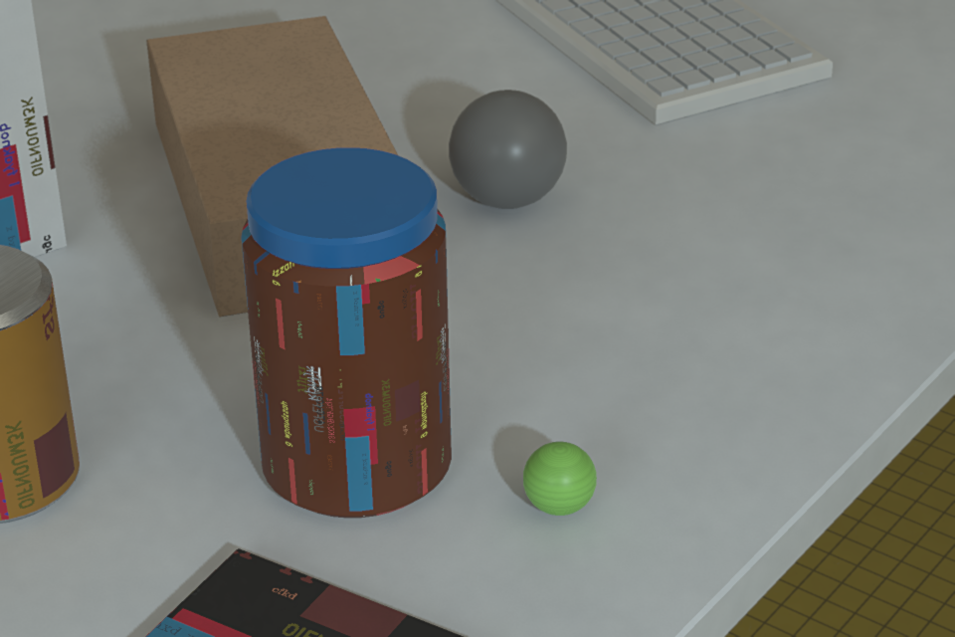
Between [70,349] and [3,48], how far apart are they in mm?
159

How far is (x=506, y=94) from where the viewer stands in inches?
45.07

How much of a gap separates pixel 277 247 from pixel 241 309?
21.8 centimetres

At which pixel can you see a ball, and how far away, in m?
(507,149), 1.127 m

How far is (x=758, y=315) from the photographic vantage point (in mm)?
1077

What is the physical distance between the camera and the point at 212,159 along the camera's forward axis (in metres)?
1.104

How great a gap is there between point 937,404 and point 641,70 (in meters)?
0.330

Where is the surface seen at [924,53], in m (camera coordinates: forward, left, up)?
(1.328, -0.288, 0.171)

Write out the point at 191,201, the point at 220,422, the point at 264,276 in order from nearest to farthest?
the point at 264,276 → the point at 220,422 → the point at 191,201

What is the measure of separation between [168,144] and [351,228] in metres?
0.363

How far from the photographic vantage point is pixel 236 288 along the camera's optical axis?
1.075 m

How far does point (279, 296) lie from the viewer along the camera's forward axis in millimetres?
878

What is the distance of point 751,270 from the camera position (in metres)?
1.114

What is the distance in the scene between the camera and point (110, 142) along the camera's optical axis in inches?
48.92

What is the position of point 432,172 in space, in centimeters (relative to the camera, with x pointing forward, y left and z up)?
(120.7, 2.6, 8.5)

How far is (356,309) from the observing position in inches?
34.35

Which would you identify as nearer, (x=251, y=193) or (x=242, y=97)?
(x=251, y=193)

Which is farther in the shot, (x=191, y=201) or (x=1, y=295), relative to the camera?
(x=191, y=201)
